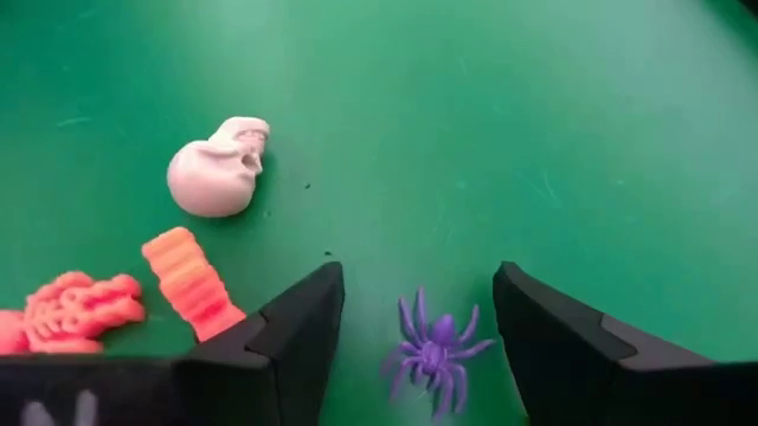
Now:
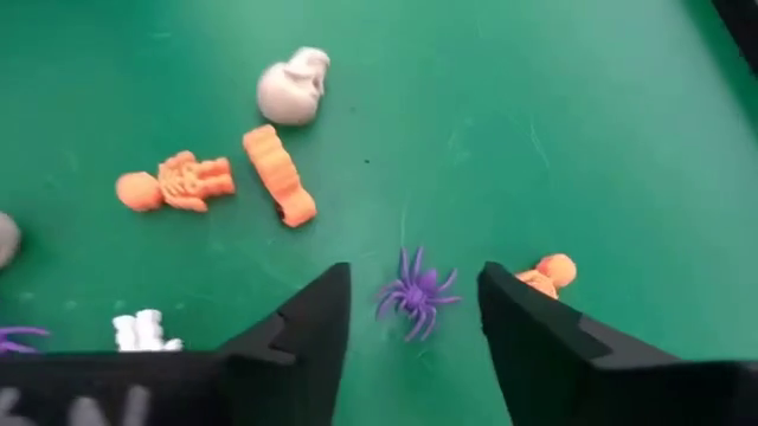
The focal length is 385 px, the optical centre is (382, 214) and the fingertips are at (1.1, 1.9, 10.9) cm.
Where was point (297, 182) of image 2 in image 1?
[224, 300]
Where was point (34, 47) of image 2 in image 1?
out of view
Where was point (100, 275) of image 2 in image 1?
out of view
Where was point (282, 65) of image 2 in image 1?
[197, 144]
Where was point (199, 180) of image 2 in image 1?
[84, 312]
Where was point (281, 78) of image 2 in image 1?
[194, 160]
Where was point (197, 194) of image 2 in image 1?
[79, 333]
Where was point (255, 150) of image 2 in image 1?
[158, 264]
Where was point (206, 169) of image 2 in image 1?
[97, 294]
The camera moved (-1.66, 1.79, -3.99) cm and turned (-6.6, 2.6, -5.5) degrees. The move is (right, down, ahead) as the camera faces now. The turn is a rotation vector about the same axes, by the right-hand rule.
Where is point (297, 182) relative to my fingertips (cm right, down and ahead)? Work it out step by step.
Same point in image 1: (224, 300)
Lens distortion: small
With the camera's turn undone = (224, 300) rotated by (6.6, -2.6, 5.5) degrees = (201, 239)
Shift in x = 201 - 297 = -96 px
Pixels from centre = 201 - 382 = -181 px
Depth = (focal length · move right - pixels from centre · move ahead) / shift = (385 · (-1.66) - (-181) · (-3.99)) / (-96) = (-639.1 - 722.19) / (-96) = -1361.29 / (-96) = 14.2 cm
Right of the camera = (x - centre x) · depth / focal length = (297 - 382) · 14.2 / 385 = -3.1 cm
Down from the camera = (y - centre y) · depth / focal length = (182 - 214) · 14.2 / 385 = -1.2 cm
Offset = (right, down, depth) - fingertips = (-3.1, -1.2, 14.2) - (1.1, 1.9, 10.9) = (-4.2, -3.1, 3.3) cm
If I closed now, would that point be between the fingertips? no
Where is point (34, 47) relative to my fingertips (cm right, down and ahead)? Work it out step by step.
Same point in image 1: out of view, so can't triangulate
Estimated depth ≈ 14.6 cm
Right of the camera = (x - centre x) · depth / focal length = (34 - 382) · 14.6 / 385 = -13.2 cm
Down from the camera = (y - centre y) · depth / focal length = (47 - 214) · 14.6 / 385 = -6.3 cm
Offset = (right, down, depth) - fingertips = (-13.2, -6.3, 14.6) - (1.1, 1.9, 10.9) = (-14.3, -8.2, 3.7) cm
If I closed now, would that point be between the fingertips? no
